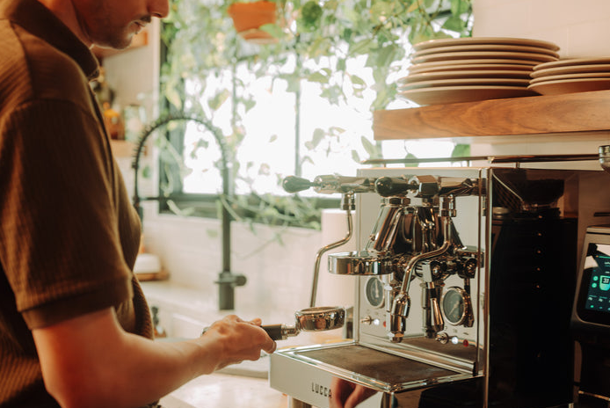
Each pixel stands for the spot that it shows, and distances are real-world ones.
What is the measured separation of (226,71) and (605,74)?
2091mm

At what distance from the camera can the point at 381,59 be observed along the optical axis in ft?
6.78

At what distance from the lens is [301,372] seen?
1.36 meters

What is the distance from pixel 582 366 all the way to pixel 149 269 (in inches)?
103

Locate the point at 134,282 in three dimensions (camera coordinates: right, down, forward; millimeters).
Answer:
(-228, 105, 1050)

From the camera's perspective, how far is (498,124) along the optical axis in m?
1.38

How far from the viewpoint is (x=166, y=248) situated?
3.62 meters

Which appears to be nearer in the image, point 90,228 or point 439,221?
point 90,228

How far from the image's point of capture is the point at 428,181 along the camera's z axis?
1250 millimetres

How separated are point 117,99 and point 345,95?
2.02 meters

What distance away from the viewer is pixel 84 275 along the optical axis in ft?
2.48

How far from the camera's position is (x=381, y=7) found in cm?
204

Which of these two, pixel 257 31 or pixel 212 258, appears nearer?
pixel 257 31

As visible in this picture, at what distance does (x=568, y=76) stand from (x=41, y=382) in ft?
3.08

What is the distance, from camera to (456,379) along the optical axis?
1.22 m

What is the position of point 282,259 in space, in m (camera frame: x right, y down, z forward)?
(-0.08, 0.20, 2.80)

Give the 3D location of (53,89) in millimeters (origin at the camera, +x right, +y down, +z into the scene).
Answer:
(-250, -114, 788)

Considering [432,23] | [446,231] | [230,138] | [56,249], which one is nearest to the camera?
[56,249]

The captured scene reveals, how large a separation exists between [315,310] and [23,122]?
603 millimetres

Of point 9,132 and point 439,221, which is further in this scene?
point 439,221

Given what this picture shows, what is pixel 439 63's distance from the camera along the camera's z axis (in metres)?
1.49

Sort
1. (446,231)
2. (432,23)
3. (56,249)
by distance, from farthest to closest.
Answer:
(432,23) > (446,231) > (56,249)

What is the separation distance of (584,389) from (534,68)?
582 mm
